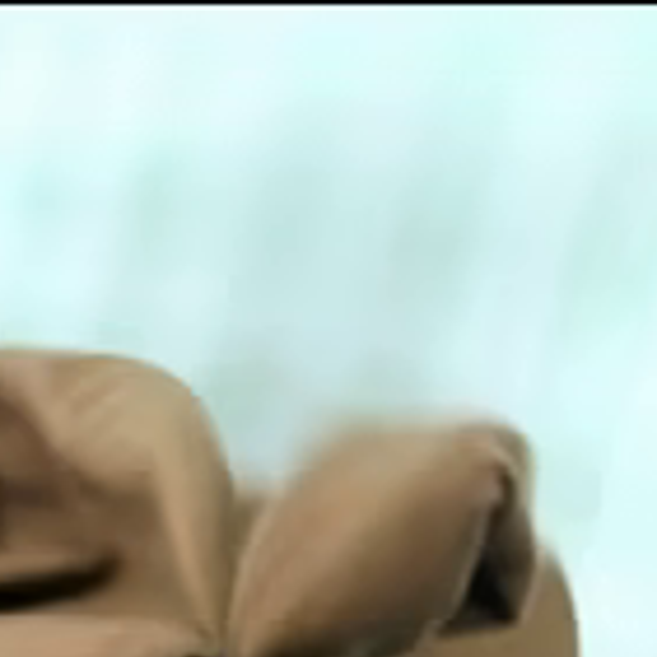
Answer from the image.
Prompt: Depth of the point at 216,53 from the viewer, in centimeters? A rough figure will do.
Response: The point at 216,53 sits about 52 cm away.

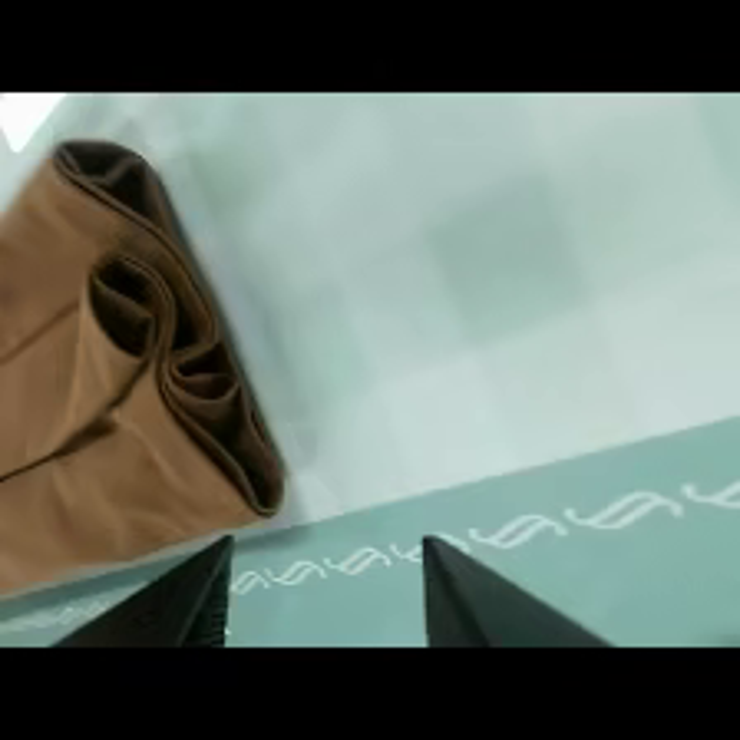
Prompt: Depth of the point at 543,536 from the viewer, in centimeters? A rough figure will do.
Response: The point at 543,536 sits about 25 cm away.

